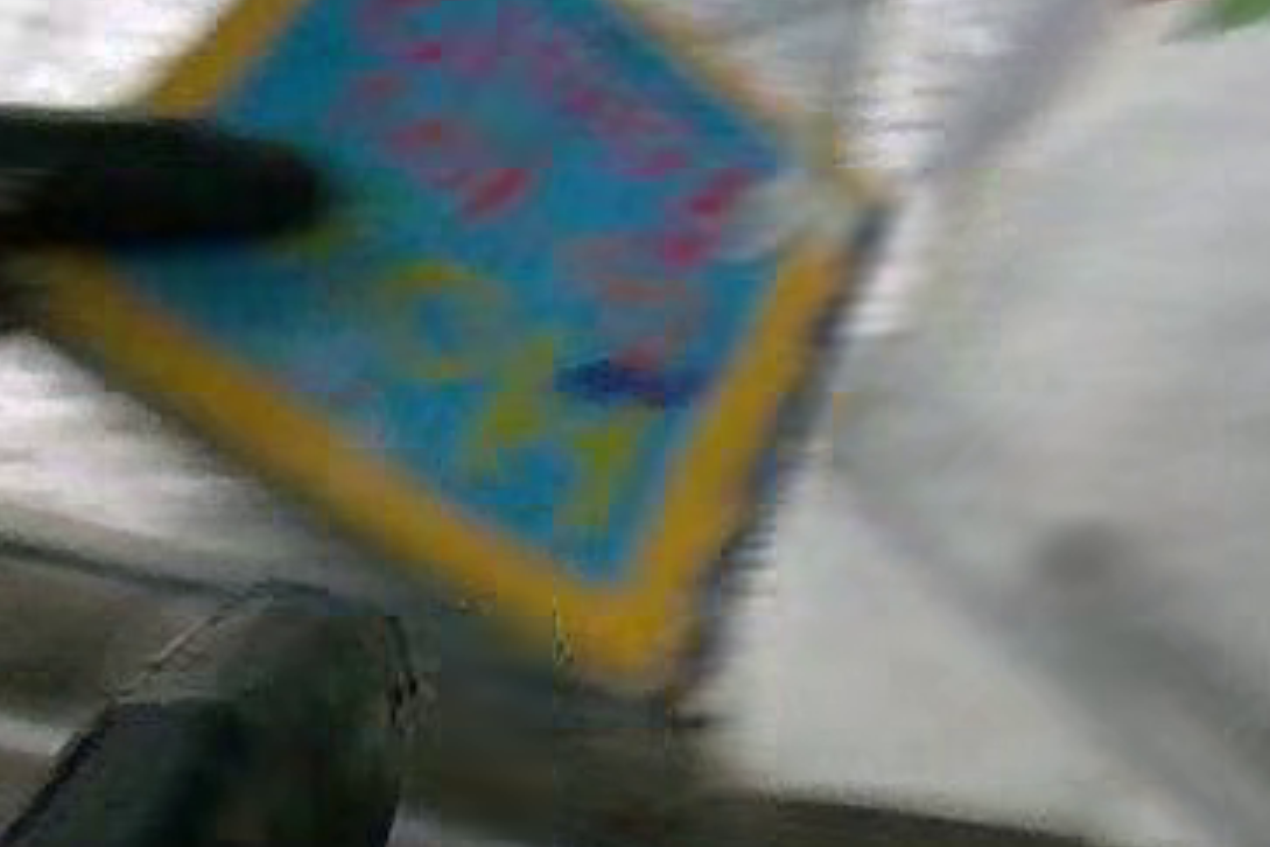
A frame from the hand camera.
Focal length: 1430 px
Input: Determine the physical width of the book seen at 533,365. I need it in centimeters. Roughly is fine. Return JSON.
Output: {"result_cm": 16}
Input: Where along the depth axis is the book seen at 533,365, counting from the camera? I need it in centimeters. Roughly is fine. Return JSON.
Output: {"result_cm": 33}
